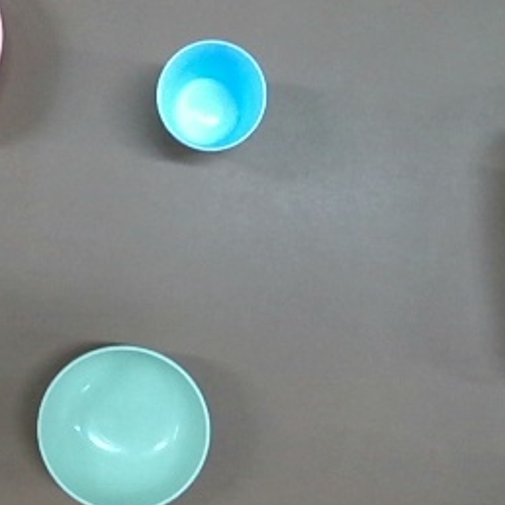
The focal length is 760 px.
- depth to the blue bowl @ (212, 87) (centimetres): 59
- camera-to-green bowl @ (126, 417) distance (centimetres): 63
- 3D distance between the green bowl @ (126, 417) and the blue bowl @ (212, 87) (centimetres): 28
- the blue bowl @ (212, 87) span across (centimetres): 8
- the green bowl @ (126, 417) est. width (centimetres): 14
